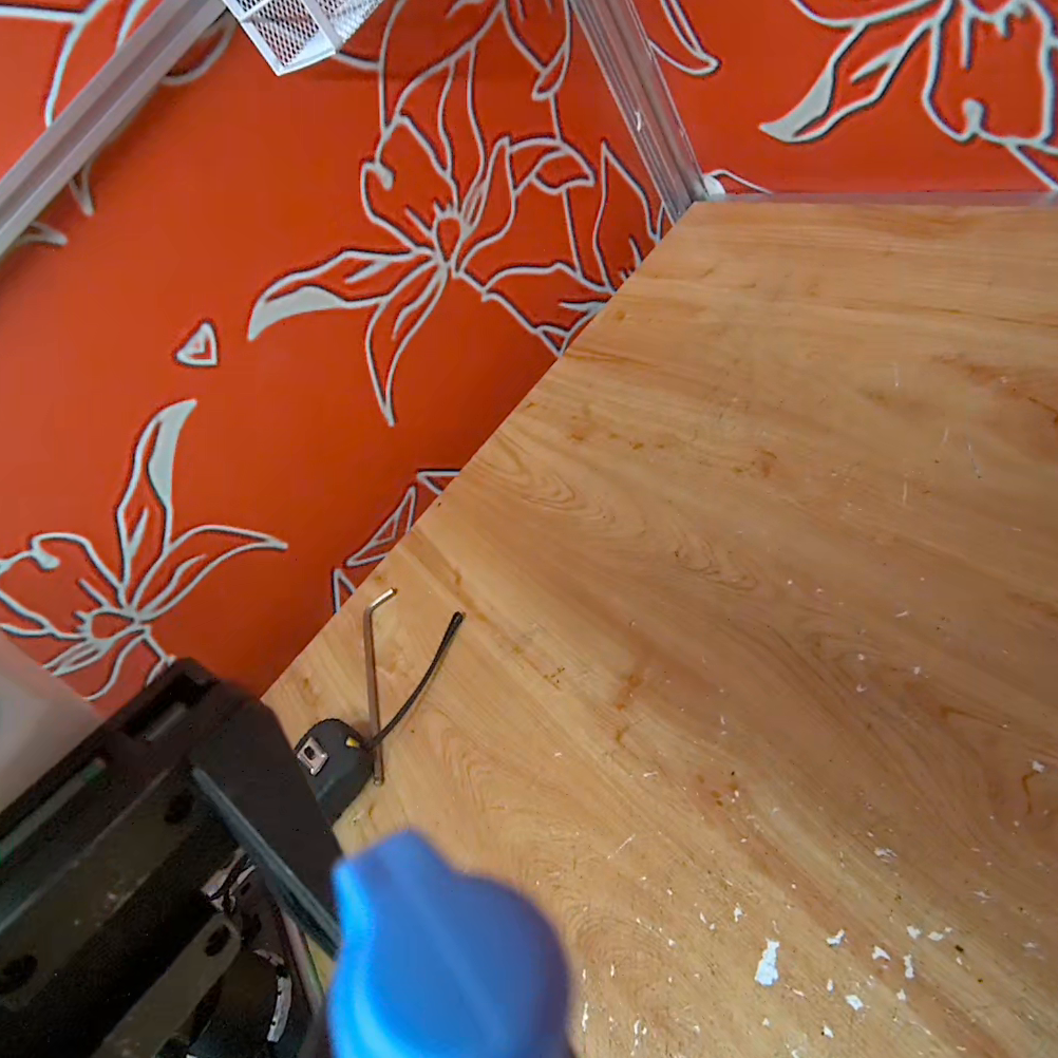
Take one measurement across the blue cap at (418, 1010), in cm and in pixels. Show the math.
Physical size: about 2.5 cm
Edge pixels: (327, 1010), (567, 1010)
Size in pixels = 567 - 327 = 240 px
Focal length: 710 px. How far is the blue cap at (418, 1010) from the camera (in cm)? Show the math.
Depth = focal length * physical size / size in pixels = 710 * 2.5 / 240 = 7.4 cm
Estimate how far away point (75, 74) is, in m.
0.533
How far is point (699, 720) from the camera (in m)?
0.432
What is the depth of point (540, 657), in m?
0.537
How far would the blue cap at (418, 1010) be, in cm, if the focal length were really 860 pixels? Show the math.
Depth = focal length * physical size / size in pixels = 860 * 2.5 / 240 = 9.0 cm
